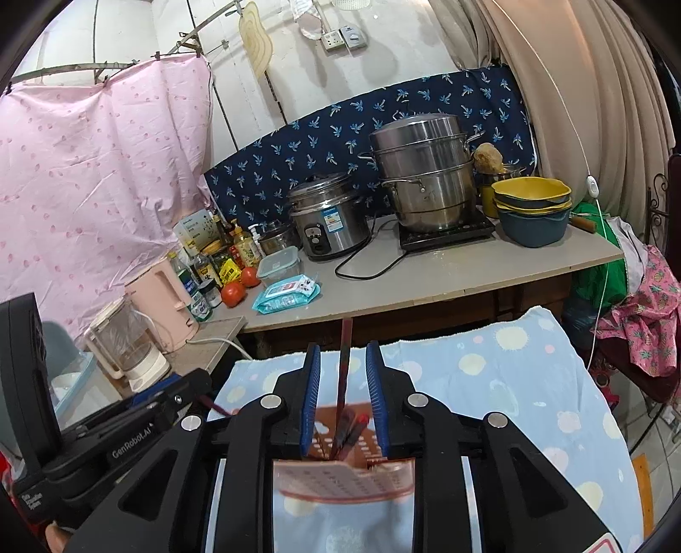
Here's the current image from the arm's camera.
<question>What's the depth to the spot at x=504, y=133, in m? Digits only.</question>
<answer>0.707</answer>
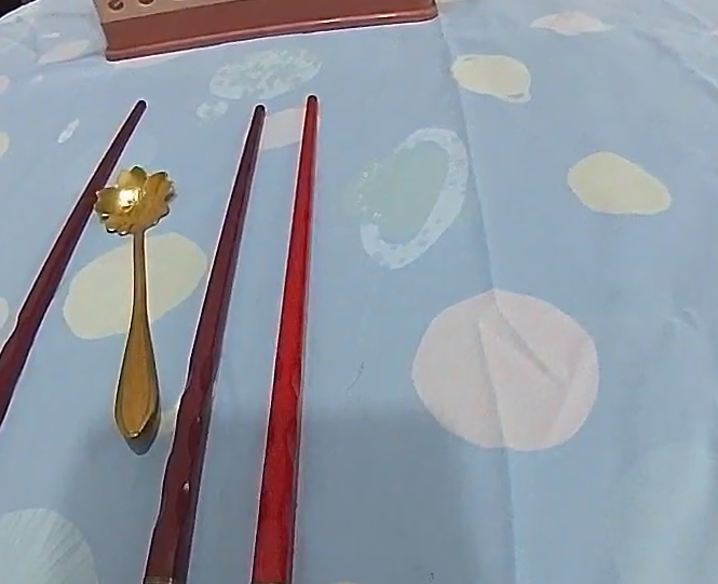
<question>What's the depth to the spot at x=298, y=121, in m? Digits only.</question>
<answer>0.258</answer>
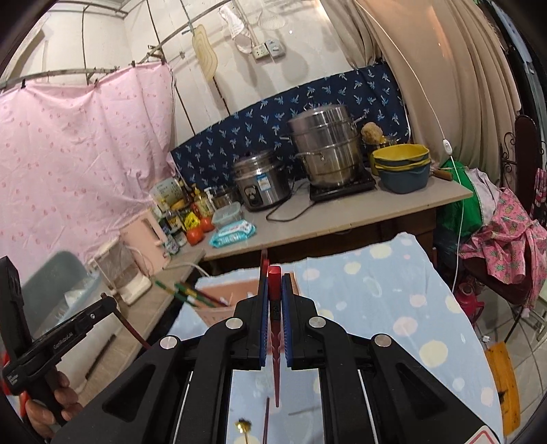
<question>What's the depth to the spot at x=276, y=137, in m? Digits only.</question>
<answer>1.103</answer>
